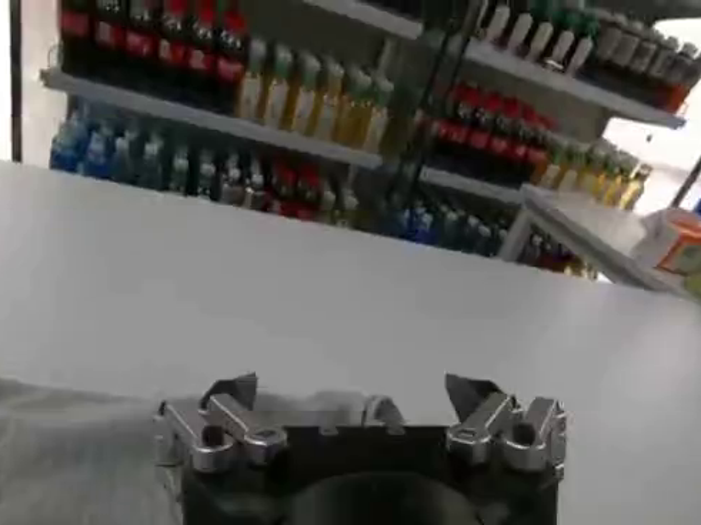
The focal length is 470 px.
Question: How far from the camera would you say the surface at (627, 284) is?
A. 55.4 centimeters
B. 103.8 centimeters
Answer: B. 103.8 centimeters

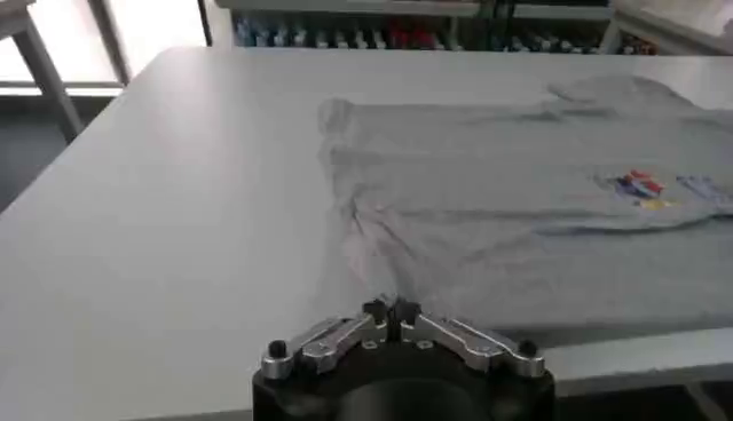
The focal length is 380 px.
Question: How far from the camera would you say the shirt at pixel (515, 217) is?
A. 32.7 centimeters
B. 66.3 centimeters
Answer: A. 32.7 centimeters

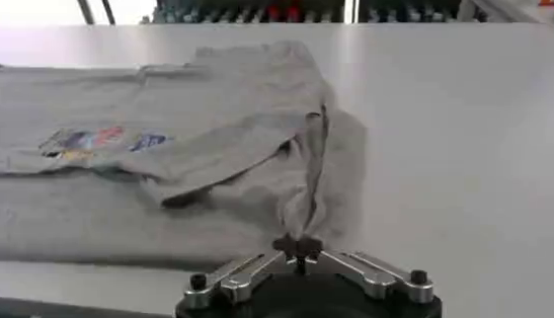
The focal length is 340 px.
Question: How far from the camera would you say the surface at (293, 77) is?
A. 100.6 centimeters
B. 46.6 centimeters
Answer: B. 46.6 centimeters

